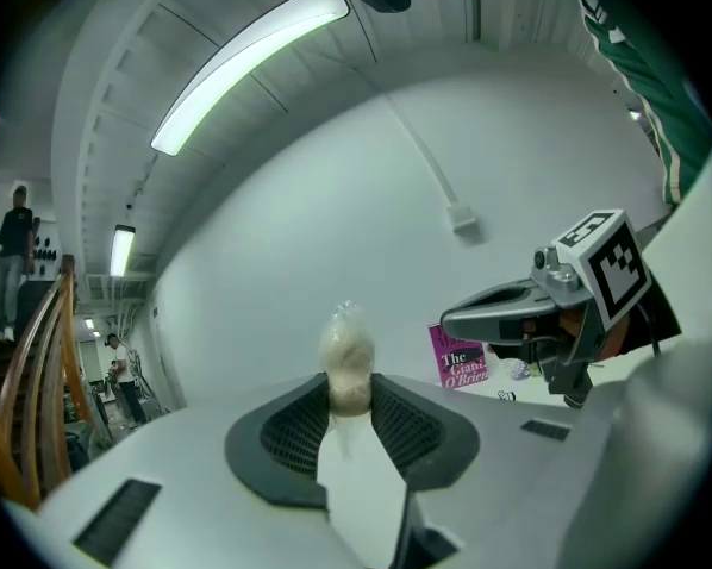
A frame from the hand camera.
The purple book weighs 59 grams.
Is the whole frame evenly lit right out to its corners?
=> No, the corners go dark, as is common with a wide fisheye lens.
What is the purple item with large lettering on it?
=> It appears to be a book with a purple cover.
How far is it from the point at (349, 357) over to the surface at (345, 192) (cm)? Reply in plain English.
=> The vector from the point at (349, 357) to the surface at (345, 192) has a length of 80.6 centimetres.
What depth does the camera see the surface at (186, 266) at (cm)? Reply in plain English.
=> The surface at (186, 266) appears at a camera distance of 128.9 centimetres.
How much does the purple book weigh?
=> The purple book weighs 59 grams.
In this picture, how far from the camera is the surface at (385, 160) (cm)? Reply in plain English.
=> The distance from the camera to the surface at (385, 160) is 69.9 centimetres.
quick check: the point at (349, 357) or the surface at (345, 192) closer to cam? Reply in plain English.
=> Of the two, the point at (349, 357) and the surface at (345, 192), the one nearest the camera is the point at (349, 357).
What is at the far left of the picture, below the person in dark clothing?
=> It is a staircase with a curved wooden railing.
